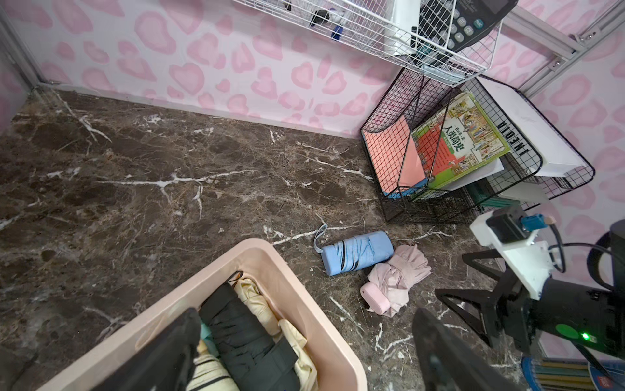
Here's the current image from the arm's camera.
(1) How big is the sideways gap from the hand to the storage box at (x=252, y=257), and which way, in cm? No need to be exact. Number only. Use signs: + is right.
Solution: -7
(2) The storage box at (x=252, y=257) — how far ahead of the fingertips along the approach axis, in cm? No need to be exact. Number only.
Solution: 16
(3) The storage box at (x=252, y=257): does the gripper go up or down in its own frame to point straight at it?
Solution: down
